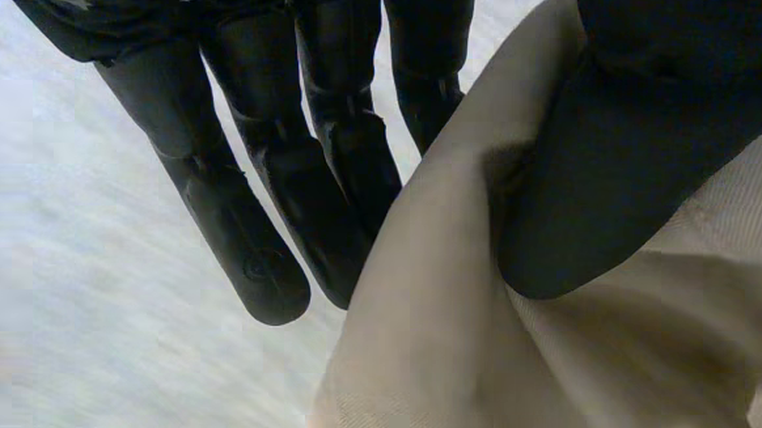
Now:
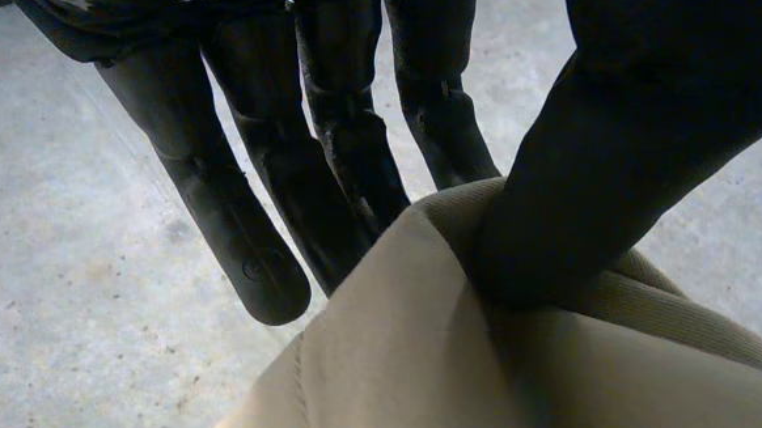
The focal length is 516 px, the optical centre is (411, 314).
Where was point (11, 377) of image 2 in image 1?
out of view
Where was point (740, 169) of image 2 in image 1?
out of view
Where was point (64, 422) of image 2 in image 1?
out of view
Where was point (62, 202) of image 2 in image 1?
out of view
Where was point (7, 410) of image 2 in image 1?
out of view
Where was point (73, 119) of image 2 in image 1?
out of view
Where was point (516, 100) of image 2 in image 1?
out of view
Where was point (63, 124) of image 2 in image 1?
out of view
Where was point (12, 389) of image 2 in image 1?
out of view
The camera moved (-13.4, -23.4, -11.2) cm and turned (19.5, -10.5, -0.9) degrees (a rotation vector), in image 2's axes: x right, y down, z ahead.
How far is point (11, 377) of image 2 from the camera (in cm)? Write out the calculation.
Same point in image 1: out of view, so can't triangulate
Estimated depth ≈ 69.6 cm
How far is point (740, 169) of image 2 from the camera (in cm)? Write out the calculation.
Same point in image 1: out of view, so can't triangulate
Estimated depth ≈ 107.0 cm
